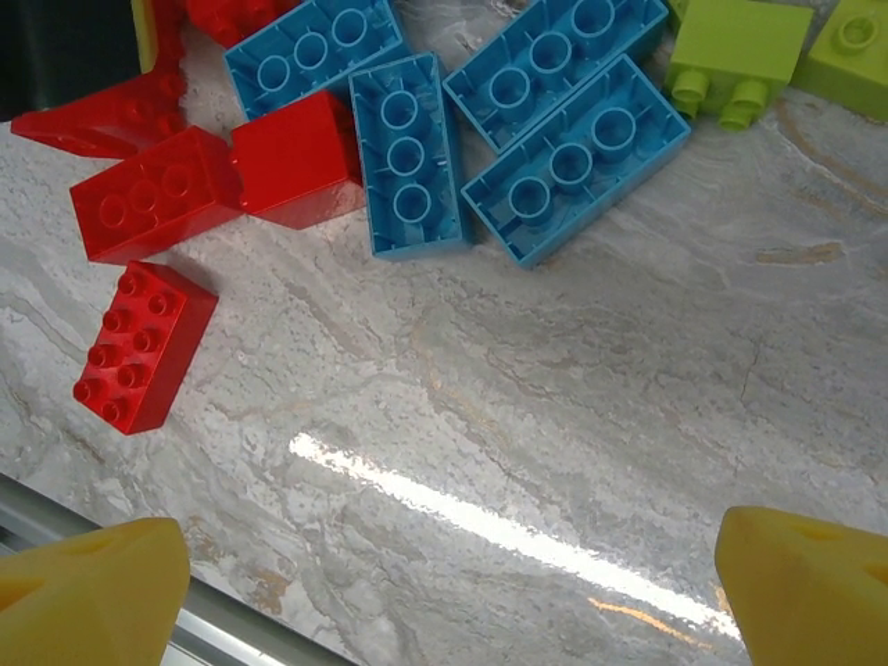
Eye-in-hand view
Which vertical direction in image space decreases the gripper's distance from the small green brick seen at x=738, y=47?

up

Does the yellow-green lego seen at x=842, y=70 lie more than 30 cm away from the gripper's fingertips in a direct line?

no

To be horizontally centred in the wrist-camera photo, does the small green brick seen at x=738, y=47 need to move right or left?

left

